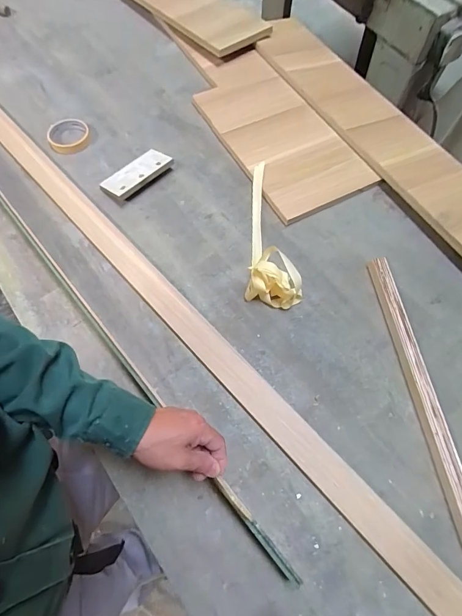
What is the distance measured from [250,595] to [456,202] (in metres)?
0.76

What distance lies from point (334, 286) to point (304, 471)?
0.33 meters

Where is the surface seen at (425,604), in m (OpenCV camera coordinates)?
(0.249, 0.379, 0.463)

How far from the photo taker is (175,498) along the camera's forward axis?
0.52 metres

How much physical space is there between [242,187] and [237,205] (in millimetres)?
50

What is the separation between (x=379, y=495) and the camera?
522 millimetres

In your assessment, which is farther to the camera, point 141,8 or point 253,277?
point 141,8

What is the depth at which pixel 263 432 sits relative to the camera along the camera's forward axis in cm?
56.0

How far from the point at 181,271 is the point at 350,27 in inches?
92.90

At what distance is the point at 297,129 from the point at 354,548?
0.82 m

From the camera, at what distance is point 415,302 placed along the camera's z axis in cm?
65.3

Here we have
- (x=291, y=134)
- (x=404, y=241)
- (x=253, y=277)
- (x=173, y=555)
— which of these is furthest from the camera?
(x=291, y=134)

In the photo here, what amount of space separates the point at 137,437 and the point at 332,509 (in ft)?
1.01

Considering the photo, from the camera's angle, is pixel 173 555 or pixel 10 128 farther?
pixel 10 128

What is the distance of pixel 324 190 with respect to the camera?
74.8cm

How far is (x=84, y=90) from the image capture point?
3.003ft

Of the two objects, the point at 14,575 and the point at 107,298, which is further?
the point at 107,298

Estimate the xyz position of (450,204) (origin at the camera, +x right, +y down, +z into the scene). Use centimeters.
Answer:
(43.2, -20.4, 71.0)

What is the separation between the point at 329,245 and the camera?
0.71 meters

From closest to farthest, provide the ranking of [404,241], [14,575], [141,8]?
[14,575] < [404,241] < [141,8]

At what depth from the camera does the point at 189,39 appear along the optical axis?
96.2 cm

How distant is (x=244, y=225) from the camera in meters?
0.73

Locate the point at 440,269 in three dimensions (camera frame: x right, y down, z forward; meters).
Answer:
(0.397, -0.072, 0.684)
